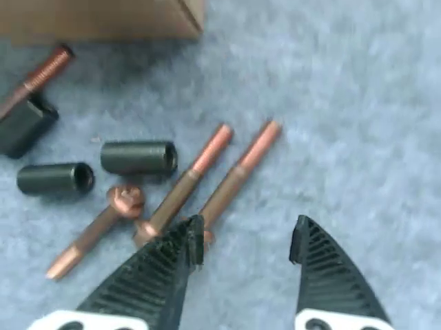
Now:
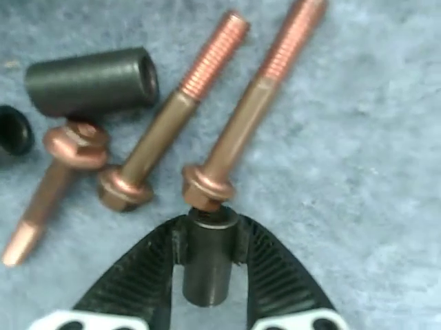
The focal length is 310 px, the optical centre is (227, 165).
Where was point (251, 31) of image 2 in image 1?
[237, 137]
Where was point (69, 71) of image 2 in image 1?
[126, 148]
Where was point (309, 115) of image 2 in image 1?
[272, 194]
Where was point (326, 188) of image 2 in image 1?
[284, 250]
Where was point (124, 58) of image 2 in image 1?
[158, 145]
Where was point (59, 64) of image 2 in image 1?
[121, 144]
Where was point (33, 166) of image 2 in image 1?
[87, 206]
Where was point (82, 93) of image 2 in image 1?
[130, 161]
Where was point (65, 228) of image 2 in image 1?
[95, 255]
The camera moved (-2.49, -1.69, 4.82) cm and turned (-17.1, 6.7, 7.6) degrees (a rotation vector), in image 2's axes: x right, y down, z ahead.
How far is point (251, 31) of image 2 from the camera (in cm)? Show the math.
Match in image 1: (237, 137)
Lens distortion: small
Without the rotation = (237, 137) rotated by (17.1, -6.7, -7.6) degrees = (189, 39)
Parallax in x = 189 - 251 = -62 px
Pixels from centre = 189 - 227 = -38 px
Depth = (focal length * move right - pixels from centre * move ahead) / parallax = (310 * (-2.49) - (-38) * 4.82) / (-62) = (-771.9 - (-183.16)) / (-62) = -588.74 / (-62) = 9.5 cm
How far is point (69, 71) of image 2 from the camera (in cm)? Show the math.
Match in image 1: (126, 148)
Lens distortion: small
Without the rotation = (126, 148) rotated by (17.1, -6.7, -7.6) degrees = (68, 66)
Parallax in y = 66 - 71 = -5 px, too small to triangulate
Depth by eye ≈ 8.8 cm
